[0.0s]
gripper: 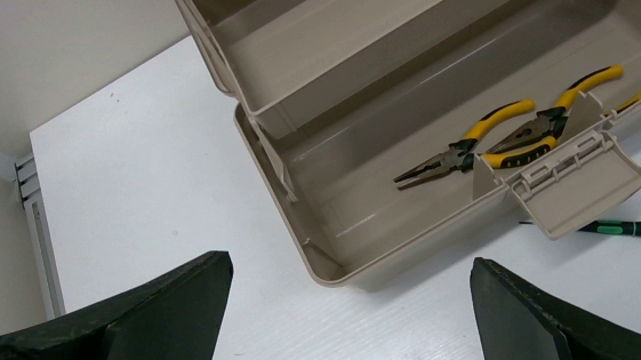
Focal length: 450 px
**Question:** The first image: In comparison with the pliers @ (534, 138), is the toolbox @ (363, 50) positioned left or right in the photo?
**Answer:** Left.

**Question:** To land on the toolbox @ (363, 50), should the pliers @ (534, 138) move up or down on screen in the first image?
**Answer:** Up.

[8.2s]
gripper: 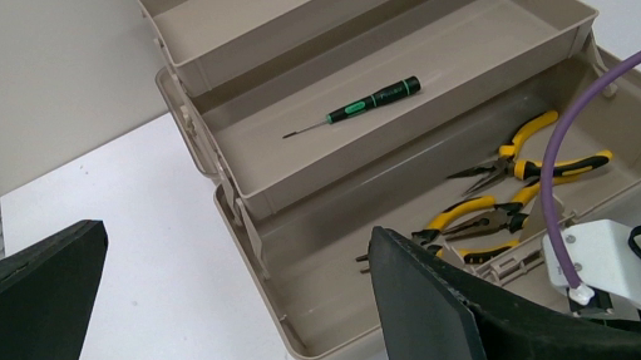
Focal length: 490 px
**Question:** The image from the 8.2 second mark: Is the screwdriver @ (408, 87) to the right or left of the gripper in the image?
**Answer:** Right.

